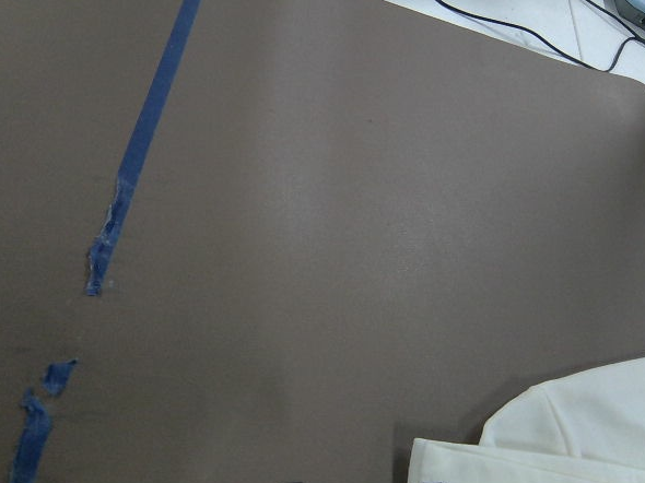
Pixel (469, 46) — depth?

About 36.9 cm

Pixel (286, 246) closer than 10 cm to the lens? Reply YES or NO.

NO

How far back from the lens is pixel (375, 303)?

About 25.5 cm

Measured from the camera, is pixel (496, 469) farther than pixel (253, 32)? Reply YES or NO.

NO

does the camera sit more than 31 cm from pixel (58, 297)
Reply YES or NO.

NO

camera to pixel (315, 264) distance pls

About 25.5 cm

